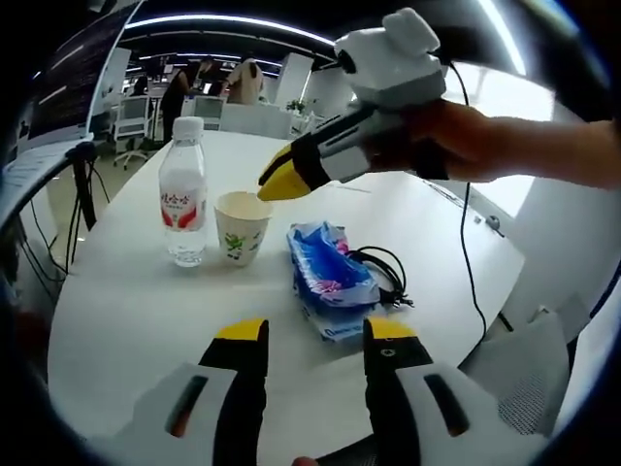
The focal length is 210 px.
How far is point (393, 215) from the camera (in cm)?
59.4
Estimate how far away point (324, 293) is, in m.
0.21
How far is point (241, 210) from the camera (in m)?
0.26
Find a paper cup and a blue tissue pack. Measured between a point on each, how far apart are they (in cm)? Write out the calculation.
Paper cup: pixel (245, 223), depth ~ 21.4 cm
Blue tissue pack: pixel (337, 290), depth ~ 21.8 cm
Difference across the image ~ 12.5 cm
Depth difference = 21.8 - 21.4 = 0.4 cm
Straight-line distance = sqrt(difference across the image**2 + depth difference**2) = sqrt(12.5**2 + 0.4**2) = 12.5 cm
